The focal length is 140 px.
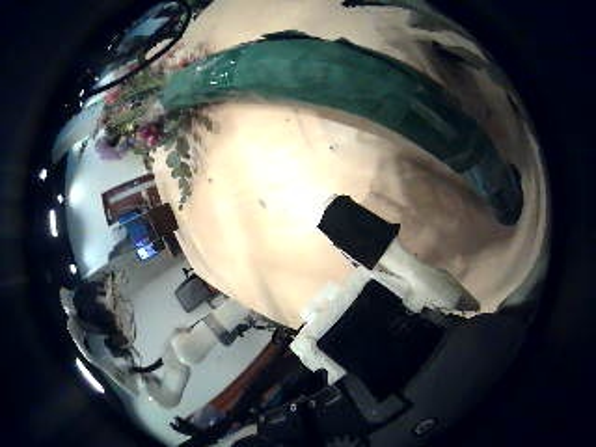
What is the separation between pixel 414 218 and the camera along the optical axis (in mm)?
67

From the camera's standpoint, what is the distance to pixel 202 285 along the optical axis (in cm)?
181.7

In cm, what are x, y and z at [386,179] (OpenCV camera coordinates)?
(5.2, -2.3, 6.8)

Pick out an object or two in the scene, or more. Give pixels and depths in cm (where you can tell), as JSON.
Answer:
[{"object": "bouquet", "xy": [317, 84]}, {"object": "table", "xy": [280, 187], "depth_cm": 11.1}]

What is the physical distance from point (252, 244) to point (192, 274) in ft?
7.967

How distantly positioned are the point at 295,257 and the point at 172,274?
287.9 cm

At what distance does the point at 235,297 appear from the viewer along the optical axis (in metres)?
0.334

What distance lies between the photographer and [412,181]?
61 mm

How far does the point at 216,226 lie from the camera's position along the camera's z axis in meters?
0.209

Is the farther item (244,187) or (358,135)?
(244,187)

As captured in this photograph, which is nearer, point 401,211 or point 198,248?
point 401,211

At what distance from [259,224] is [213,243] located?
169 mm

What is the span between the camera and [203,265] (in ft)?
1.327

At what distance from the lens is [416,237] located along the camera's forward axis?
6.9 cm

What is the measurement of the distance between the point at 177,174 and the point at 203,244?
192 mm

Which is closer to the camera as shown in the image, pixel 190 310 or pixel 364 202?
pixel 364 202

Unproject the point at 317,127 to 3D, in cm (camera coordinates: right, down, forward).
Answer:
(1.5, -5.8, 7.7)

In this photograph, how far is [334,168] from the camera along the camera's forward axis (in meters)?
0.083
